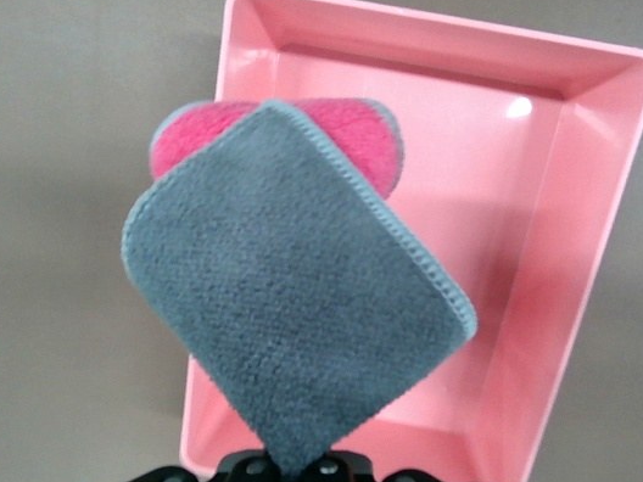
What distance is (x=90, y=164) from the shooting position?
1.303 ft

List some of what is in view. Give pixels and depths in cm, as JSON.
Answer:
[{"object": "pink tub", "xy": [552, 272], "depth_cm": 32.1}, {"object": "cloth", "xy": [292, 308], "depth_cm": 11.6}]

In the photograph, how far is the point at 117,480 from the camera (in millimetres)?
462

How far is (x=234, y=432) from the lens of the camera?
1.216ft

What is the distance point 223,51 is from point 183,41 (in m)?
0.119

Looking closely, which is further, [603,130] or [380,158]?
[603,130]

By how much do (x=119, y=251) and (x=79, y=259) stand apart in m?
0.038

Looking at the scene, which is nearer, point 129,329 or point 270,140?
point 270,140

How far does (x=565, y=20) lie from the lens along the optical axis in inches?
13.27

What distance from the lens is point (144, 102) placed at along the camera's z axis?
38.2 centimetres

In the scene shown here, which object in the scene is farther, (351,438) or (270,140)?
(351,438)

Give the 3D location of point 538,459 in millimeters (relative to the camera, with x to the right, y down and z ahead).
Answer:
(196, 197, 408)

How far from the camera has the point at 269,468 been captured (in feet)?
0.383

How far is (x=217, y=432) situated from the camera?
1.200 ft

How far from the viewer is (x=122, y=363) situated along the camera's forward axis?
17.07 inches

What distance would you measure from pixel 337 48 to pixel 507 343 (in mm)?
263

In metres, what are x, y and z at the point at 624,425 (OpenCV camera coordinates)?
(0.264, 0.161, 0.393)

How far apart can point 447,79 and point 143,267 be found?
29.7cm
